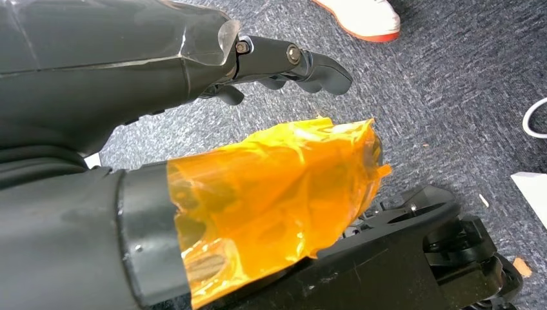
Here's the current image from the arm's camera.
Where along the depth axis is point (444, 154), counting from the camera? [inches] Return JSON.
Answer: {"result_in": 16.9}
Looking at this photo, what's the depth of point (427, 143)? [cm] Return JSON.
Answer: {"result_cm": 44.3}
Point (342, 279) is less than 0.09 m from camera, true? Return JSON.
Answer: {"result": false}
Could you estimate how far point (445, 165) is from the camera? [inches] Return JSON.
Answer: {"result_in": 16.8}
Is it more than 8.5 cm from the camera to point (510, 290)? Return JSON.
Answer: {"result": true}
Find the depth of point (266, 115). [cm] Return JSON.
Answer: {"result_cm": 61.8}
